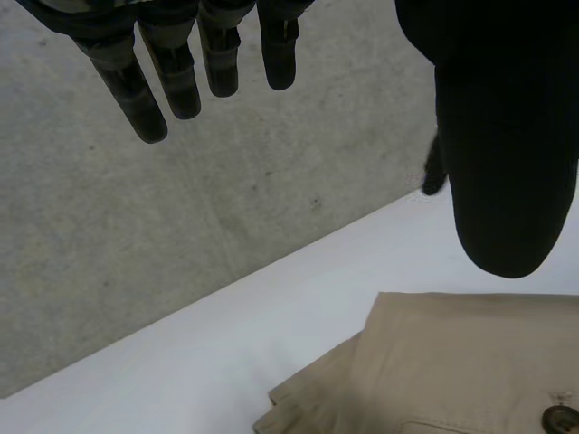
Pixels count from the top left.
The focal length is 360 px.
Q1. Of the two, the spot at (42, 340) and the spot at (339, 163), which one is farther back?
A1. the spot at (339, 163)

Q2. Which of the grey concrete wall at (182, 235) and the spot at (436, 237) is at the greater distance from the camera?
A2. the grey concrete wall at (182, 235)

Q3. Can you tell me which is farther away, the spot at (407, 255) or the spot at (178, 411)?
A3. the spot at (407, 255)

